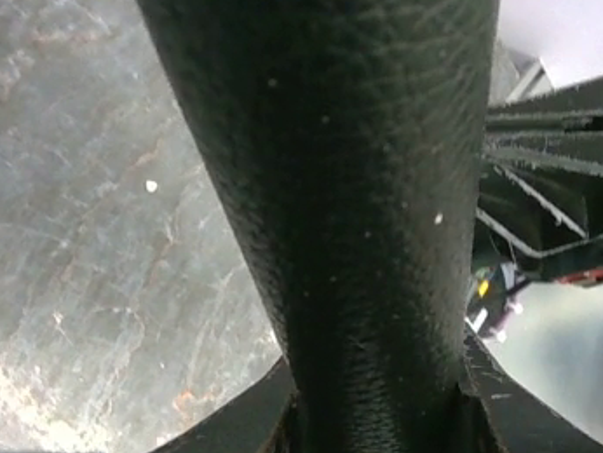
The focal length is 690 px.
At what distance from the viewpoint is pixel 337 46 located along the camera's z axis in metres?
0.04

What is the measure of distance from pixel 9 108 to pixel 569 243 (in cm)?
30.8

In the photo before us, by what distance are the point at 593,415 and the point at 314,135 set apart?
0.77 m

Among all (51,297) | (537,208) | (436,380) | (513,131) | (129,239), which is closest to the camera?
(436,380)

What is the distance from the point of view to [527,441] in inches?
2.99

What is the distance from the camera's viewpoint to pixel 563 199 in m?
0.23

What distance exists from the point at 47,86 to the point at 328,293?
38.4 centimetres

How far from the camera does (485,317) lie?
627 mm

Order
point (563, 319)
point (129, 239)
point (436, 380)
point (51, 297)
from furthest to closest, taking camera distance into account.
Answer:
1. point (563, 319)
2. point (129, 239)
3. point (51, 297)
4. point (436, 380)

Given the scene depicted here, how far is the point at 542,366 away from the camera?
2.212 feet

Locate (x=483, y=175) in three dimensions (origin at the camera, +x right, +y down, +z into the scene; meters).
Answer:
(0.061, -0.017, 0.225)

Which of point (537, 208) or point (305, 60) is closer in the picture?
point (305, 60)

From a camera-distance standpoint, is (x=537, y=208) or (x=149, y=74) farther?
(x=149, y=74)

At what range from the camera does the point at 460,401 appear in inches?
3.58

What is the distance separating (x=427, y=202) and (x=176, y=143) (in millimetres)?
411

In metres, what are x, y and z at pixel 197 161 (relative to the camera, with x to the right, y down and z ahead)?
(-0.067, -0.043, 0.466)

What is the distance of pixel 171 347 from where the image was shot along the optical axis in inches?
16.83

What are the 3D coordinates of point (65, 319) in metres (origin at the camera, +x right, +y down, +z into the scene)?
(-0.128, 0.051, 0.392)

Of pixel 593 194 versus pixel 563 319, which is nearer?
pixel 593 194

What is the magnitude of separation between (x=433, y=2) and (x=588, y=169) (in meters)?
0.18

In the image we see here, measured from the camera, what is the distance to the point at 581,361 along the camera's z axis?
725mm

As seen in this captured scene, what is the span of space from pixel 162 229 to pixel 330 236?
0.39m

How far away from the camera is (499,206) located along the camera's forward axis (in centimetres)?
24.0
